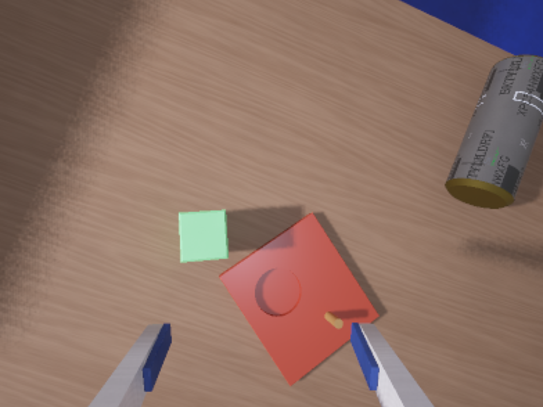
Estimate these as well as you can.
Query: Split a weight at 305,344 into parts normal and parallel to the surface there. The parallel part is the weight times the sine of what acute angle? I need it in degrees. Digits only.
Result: 0
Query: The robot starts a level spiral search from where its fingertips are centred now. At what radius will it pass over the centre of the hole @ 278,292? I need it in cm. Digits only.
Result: 4.2
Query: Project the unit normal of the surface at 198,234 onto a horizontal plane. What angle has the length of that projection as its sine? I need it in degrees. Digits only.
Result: 0
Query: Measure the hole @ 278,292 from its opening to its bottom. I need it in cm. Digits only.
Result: 0.5
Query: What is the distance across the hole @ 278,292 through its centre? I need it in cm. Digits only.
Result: 3.9
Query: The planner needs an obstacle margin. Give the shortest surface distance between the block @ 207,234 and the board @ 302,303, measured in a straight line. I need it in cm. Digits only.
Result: 1.3
